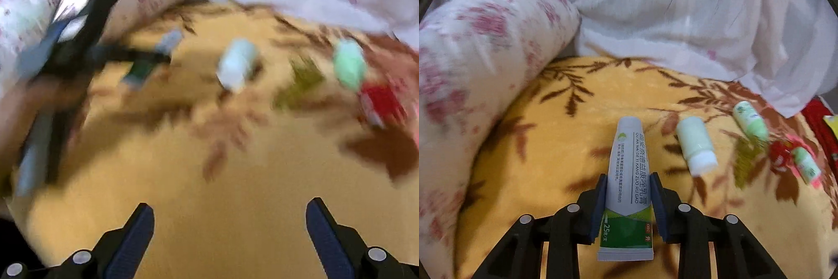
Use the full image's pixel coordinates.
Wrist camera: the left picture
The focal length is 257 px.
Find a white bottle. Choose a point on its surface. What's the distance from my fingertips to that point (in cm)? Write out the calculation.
Where the fingertips would meet: pixel (232, 211), depth ≈ 12.9 cm
White bottle: pixel (236, 64), depth ≈ 32.1 cm
Forward = object depth − fingertip depth = 32.1 − 12.9 = 19.2 cm
Right of the fingertips ≈ 0.8 cm
Down from the fingertips ≈ -13.4 cm
Total distance = √(forward² + right² + down²) = √(19.2² + 0.8² + (-13.4)²) = 23.4 cm
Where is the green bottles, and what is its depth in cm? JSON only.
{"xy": [349, 62], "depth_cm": 31.3}
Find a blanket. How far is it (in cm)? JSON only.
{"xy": [236, 268], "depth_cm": 15.0}
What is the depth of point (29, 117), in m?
0.16
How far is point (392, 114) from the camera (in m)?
0.26
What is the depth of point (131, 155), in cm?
24.2
